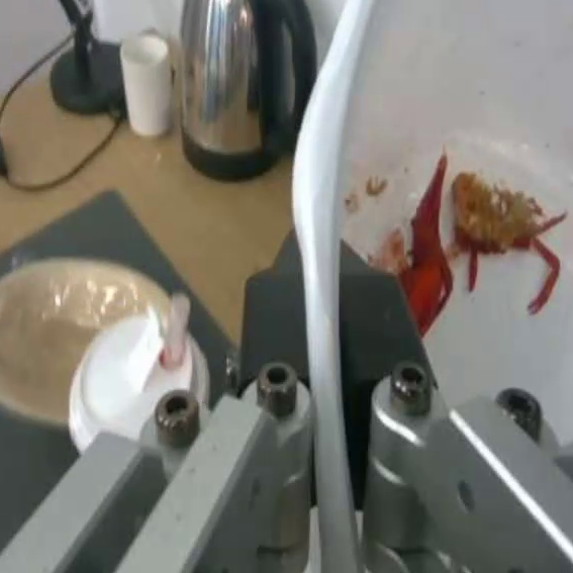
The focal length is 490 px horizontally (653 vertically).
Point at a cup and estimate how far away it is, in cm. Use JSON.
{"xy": [145, 54], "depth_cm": 70.7}
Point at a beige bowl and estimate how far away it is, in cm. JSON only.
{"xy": [32, 323], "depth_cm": 51.0}
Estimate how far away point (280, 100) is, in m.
0.683
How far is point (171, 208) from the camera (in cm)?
67.6
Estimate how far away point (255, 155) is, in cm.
70.6
